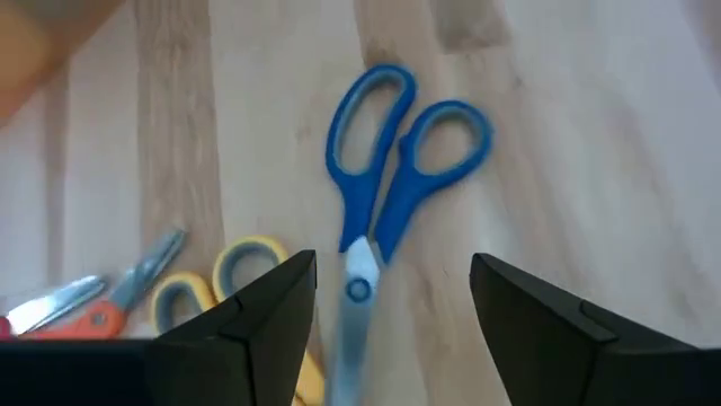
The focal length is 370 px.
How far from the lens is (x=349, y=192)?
18.5 cm

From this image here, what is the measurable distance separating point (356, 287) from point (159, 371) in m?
0.141

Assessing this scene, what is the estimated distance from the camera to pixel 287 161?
0.653 feet

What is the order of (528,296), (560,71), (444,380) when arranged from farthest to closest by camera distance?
(560,71), (444,380), (528,296)

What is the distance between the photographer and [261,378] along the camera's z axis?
65mm

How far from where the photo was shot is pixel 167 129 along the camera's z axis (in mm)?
211

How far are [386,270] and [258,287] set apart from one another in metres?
0.108

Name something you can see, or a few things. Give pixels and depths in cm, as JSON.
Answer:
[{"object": "handles", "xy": [410, 153], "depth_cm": 18.6}]

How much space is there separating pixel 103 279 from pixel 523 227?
8.56 inches

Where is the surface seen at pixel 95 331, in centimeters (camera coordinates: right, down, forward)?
(-13.1, 6.2, 17.9)

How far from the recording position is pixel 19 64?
207 mm

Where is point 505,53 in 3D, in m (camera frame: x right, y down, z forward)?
(0.081, -0.084, 0.202)

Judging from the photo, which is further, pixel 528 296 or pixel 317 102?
pixel 317 102

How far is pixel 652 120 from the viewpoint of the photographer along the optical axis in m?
0.185

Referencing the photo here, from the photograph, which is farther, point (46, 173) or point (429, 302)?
point (46, 173)

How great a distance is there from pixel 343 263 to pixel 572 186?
121mm

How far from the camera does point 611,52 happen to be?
19.6 cm

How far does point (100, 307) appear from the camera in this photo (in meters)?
0.182
